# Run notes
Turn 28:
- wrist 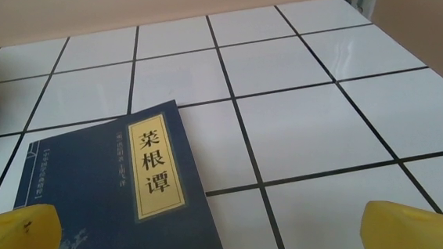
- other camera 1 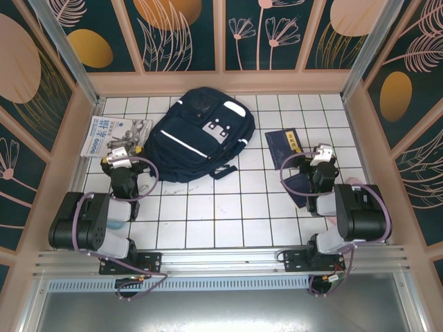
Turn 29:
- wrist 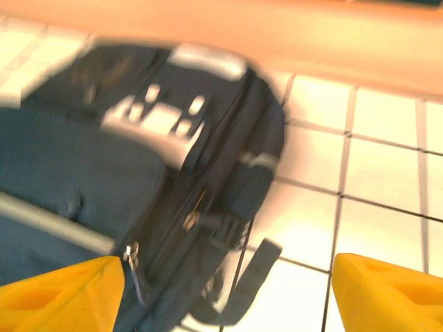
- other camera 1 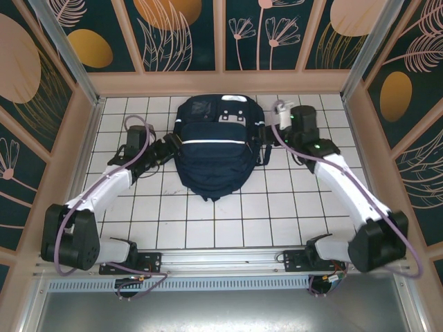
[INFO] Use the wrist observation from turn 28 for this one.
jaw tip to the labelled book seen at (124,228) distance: 11.8 centimetres.
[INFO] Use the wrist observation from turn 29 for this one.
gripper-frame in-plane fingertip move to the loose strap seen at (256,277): 3.7 centimetres right / 17.2 centimetres down.
